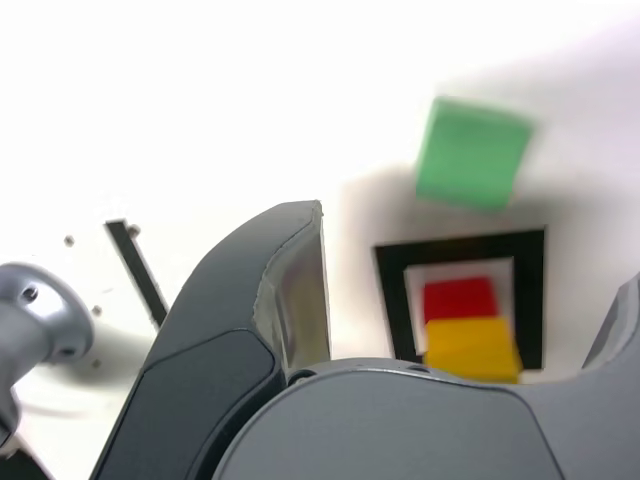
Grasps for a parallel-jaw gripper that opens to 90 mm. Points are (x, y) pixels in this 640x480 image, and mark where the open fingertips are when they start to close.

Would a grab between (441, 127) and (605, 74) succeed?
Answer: No

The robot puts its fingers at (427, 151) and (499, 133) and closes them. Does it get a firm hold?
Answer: No

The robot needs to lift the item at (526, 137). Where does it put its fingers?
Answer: [[400, 134], [529, 155]]

